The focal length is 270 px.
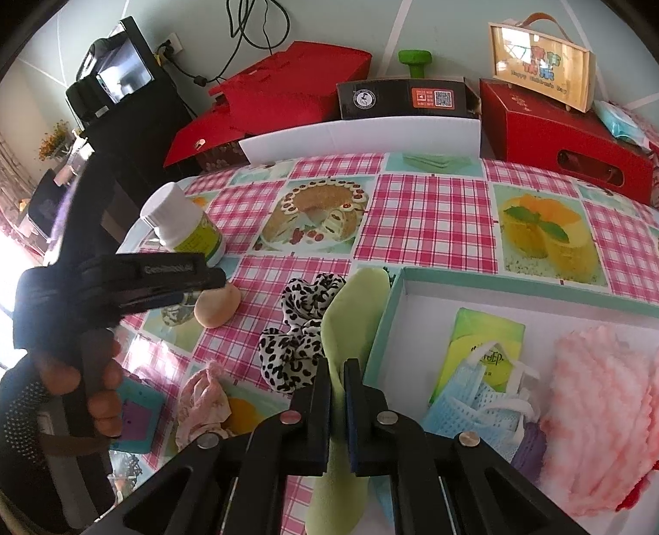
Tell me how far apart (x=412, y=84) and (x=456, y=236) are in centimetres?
23.8

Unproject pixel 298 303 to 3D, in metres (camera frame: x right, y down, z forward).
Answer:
(-0.021, 0.024, 0.179)

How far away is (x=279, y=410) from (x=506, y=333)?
0.518 feet

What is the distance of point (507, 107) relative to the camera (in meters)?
0.280

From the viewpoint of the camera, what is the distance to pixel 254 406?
0.171 metres

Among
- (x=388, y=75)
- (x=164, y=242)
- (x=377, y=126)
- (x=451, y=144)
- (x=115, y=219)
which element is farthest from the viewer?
(x=115, y=219)

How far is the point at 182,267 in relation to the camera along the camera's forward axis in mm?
139

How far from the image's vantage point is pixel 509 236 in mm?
196

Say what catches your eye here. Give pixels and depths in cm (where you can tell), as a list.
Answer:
- green insole (351,319): 14.4 cm
- box (502,289): 15.1 cm
- black dotted sleeve (14,406)

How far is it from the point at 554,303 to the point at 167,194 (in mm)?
338

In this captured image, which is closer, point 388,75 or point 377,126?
point 377,126

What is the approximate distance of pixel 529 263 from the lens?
0.176 m

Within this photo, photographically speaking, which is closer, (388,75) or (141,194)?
(388,75)

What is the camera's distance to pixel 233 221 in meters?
0.326

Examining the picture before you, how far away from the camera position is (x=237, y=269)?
270 mm

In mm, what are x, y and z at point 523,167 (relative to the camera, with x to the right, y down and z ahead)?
(233, -130, 244)

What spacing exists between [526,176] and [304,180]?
0.274 metres

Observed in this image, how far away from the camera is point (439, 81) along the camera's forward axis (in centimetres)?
27.5
